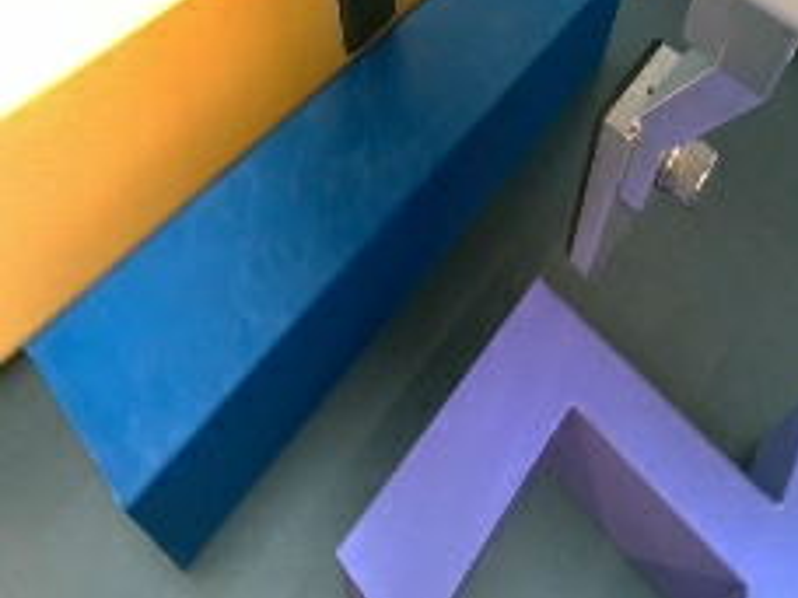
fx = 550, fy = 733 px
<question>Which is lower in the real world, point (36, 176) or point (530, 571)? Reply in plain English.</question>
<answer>Point (530, 571) is lower.</answer>
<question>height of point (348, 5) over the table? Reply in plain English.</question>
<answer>It's 1.5 in up.</answer>
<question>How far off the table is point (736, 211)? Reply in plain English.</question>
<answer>It's 0.0 in up.</answer>
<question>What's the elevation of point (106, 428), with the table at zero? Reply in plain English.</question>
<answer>It's 1.4 in up.</answer>
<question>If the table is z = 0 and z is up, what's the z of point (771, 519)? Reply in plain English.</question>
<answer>It's 1.2 in up.</answer>
